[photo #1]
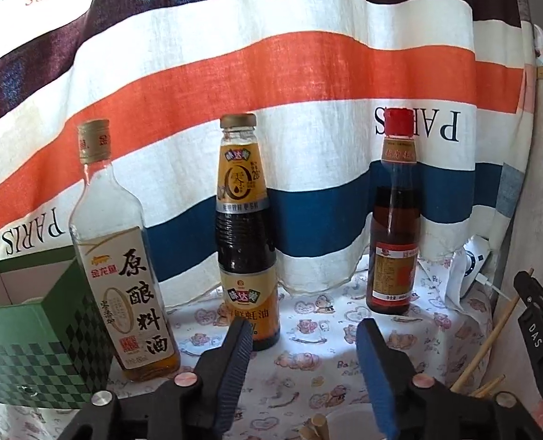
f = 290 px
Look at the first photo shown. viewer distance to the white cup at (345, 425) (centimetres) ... 24.5
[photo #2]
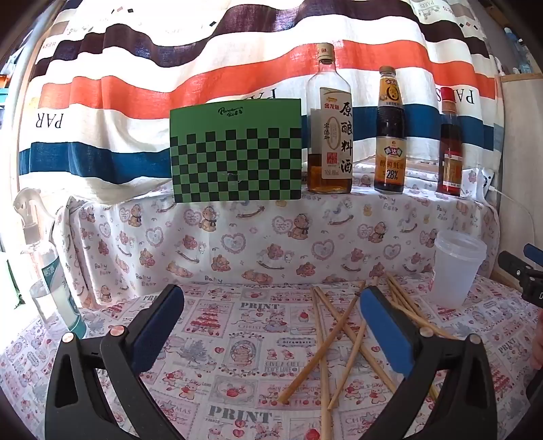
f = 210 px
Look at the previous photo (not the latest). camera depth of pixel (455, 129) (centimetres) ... 25.6
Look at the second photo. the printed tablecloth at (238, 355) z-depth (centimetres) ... 19.1
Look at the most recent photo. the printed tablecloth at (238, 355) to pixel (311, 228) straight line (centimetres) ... 19.7
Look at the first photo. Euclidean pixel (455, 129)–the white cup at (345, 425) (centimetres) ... 34.2
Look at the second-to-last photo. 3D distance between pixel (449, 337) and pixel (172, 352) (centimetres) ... 34.6
